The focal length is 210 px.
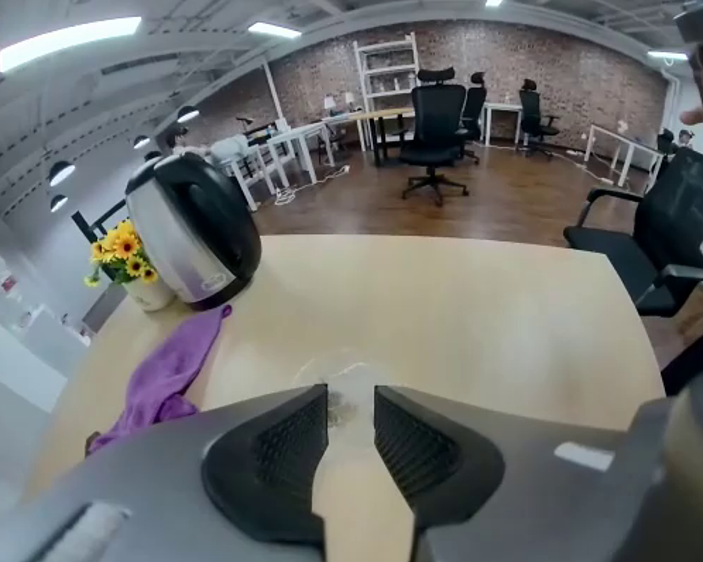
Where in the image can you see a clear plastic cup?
(335, 370)

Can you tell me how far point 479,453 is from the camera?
1.69 inches

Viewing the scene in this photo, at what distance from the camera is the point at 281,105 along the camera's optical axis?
12.156 feet

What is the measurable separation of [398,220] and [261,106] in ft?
14.48

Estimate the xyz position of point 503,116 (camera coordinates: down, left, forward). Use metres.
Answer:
(-3.168, -2.905, 3.008)

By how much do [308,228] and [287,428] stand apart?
2.07m

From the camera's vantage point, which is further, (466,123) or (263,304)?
(466,123)

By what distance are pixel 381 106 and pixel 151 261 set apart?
456.1cm

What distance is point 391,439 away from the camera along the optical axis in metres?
0.08

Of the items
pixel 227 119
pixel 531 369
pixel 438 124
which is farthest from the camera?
pixel 227 119

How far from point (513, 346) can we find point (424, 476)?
179 millimetres

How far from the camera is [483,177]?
223.8 cm

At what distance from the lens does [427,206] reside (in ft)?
6.21

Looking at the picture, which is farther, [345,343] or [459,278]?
[459,278]

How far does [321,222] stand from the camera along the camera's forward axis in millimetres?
2056

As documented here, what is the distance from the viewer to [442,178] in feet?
6.53

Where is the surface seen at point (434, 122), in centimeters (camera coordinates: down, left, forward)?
(-146.0, -75.8, 164.1)

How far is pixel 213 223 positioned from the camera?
0.786 ft
